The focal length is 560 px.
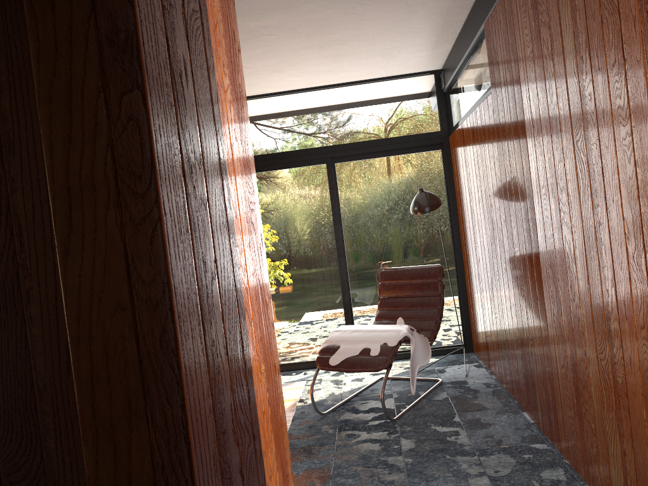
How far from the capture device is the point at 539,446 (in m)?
2.96

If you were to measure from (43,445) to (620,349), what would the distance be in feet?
6.08

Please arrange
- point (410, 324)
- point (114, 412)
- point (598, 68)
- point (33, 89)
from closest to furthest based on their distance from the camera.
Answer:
1. point (114, 412)
2. point (33, 89)
3. point (598, 68)
4. point (410, 324)

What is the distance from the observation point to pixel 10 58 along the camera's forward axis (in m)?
1.37

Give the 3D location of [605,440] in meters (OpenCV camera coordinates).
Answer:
(1.12, 0.78, 2.23)

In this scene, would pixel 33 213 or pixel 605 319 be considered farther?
pixel 605 319

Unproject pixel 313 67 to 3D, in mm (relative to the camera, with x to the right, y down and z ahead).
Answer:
(-84, -1414, 4517)

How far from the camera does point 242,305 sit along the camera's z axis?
1.14 m

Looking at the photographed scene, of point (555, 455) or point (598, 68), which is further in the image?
point (555, 455)

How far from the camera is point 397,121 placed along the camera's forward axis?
5105 mm

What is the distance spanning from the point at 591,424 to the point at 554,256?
74 cm

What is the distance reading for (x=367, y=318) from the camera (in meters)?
5.23

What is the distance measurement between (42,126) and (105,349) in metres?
0.31

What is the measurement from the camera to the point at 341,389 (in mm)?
4435

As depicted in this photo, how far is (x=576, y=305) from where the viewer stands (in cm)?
237

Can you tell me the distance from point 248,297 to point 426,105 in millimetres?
4245

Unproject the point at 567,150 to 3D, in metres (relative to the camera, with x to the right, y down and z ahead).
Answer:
(0.98, -0.37, 2.27)

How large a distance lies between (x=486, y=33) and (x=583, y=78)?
4.75ft

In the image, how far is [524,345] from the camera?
3.29 meters

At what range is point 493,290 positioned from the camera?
3.97 metres

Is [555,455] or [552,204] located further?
[555,455]

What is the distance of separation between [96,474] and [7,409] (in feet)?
2.63

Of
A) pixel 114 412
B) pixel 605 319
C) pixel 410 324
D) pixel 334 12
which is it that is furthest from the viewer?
pixel 410 324
